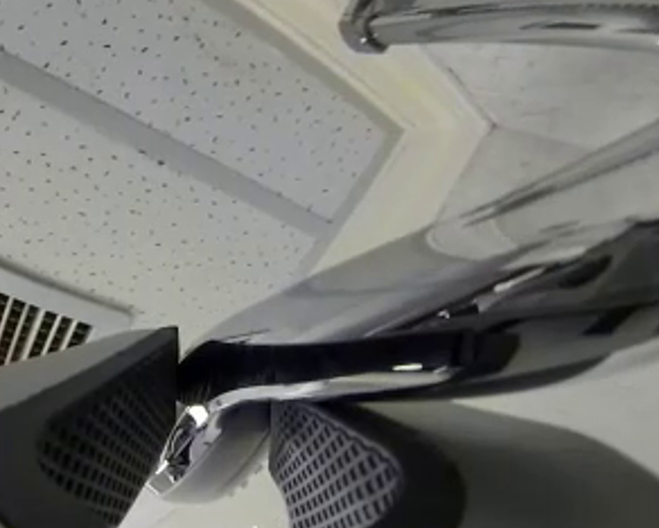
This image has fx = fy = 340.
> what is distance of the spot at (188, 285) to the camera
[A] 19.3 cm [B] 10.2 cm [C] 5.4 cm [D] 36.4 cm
D
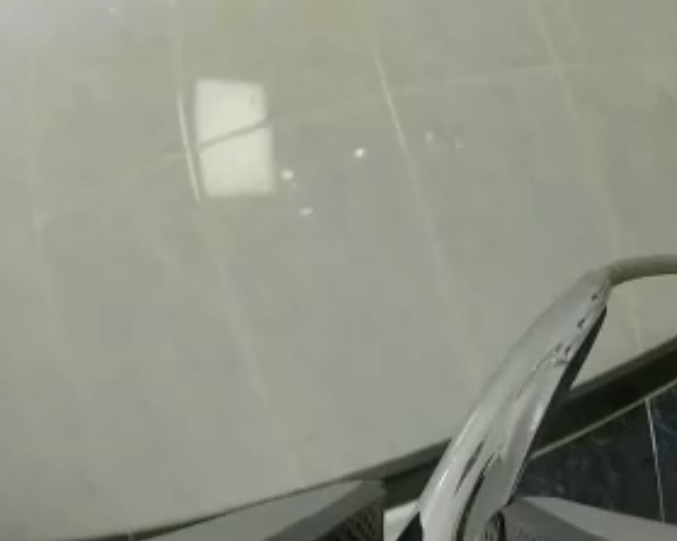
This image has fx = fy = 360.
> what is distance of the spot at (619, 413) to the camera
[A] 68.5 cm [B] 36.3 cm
B
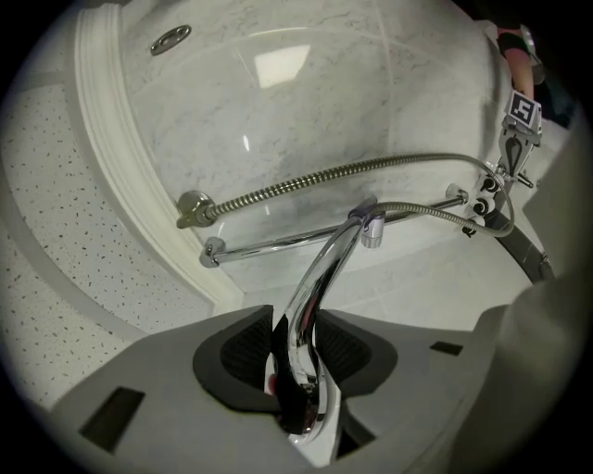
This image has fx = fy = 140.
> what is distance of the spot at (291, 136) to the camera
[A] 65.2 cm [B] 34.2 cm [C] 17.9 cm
C
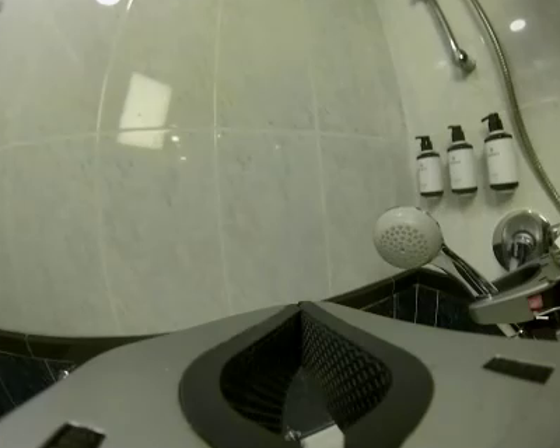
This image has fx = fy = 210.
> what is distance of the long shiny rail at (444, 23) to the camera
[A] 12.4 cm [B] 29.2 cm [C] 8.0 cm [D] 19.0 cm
B
